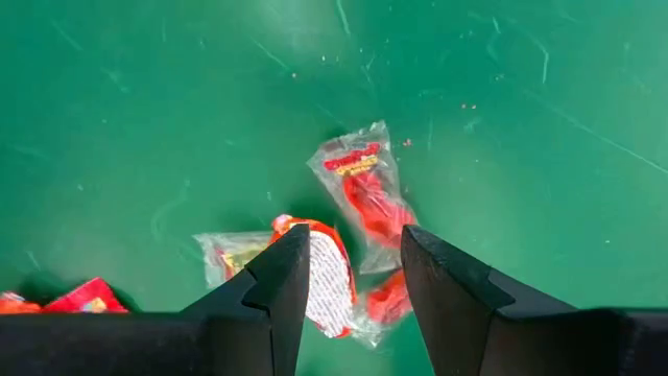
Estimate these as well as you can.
Input: State the up/down offset of the orange-white wrapper at x=329, y=273 from the gripper's pointing line in the gripper's frame.
Output: Roughly 3.9 cm down.
Input: Lateral shift needed to align the end effector with the orange-white wrapper at x=329, y=273?
Output: 1.2 cm left.
Input: how far ahead along the gripper direction is the orange-white wrapper at x=329, y=273
Output: Estimated 4.1 cm.
